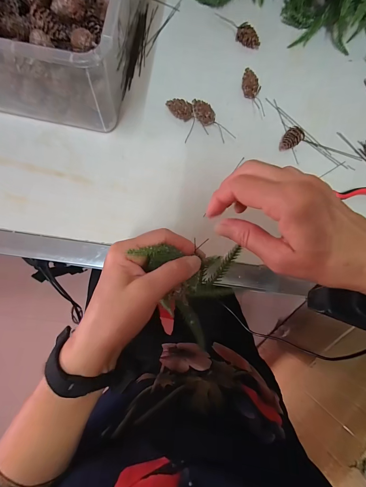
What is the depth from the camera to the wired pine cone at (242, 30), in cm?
36.8
